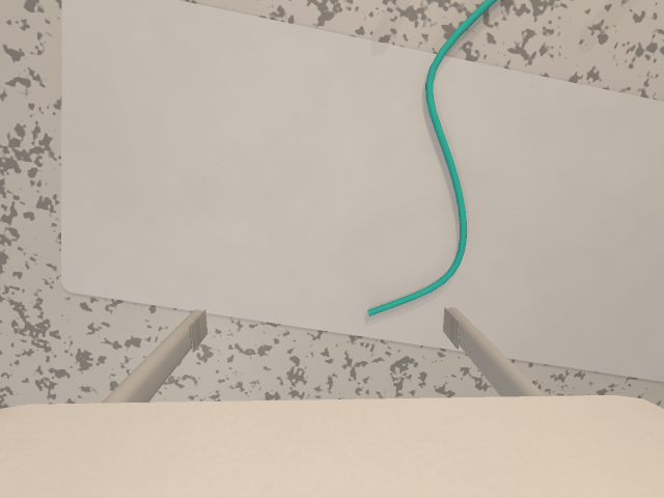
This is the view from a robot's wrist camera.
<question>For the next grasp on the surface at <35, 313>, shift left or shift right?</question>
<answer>left</answer>
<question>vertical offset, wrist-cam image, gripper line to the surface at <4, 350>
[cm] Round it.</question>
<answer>down: 9</answer>
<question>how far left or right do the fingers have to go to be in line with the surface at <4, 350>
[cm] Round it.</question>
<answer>left: 28</answer>
